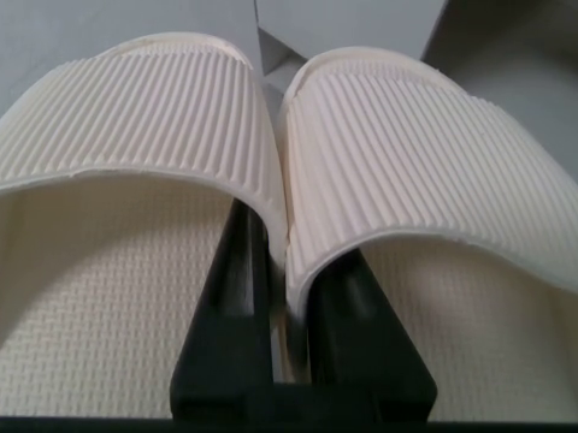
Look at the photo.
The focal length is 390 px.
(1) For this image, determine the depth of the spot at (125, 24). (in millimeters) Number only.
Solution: 780
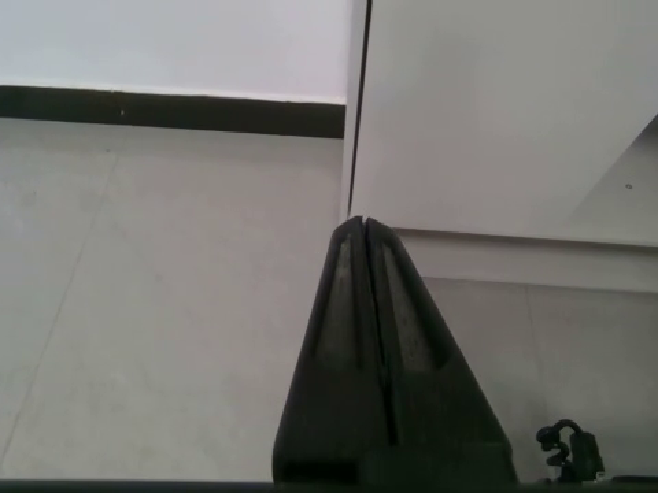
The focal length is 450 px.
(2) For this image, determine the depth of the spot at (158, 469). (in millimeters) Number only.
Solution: 552
